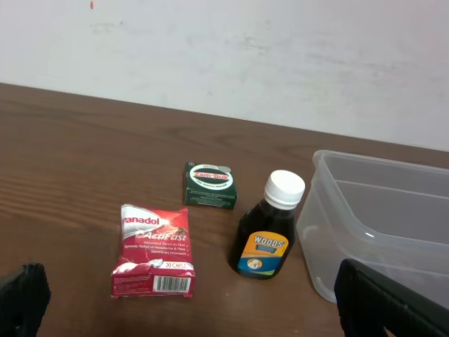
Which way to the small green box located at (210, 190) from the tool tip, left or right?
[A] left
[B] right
[B]
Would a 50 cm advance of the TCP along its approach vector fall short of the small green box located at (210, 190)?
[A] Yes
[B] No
[B]
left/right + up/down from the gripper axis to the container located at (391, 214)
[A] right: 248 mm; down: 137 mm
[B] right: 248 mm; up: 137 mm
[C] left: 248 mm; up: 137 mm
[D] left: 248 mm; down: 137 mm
[A]
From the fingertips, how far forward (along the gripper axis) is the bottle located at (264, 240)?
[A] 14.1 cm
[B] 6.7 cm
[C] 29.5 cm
[A]
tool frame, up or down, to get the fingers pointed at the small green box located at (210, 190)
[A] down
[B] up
[A]
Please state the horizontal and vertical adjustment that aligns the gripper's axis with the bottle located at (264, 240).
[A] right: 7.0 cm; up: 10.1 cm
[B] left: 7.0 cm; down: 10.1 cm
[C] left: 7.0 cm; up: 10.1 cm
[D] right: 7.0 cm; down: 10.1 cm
[D]
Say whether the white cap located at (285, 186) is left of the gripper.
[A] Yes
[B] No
[B]
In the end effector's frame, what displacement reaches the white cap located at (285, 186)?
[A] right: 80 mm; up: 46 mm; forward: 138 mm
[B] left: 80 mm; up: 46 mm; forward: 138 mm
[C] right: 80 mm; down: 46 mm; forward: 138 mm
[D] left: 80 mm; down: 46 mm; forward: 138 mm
[C]
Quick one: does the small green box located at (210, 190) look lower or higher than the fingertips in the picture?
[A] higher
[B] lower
[A]
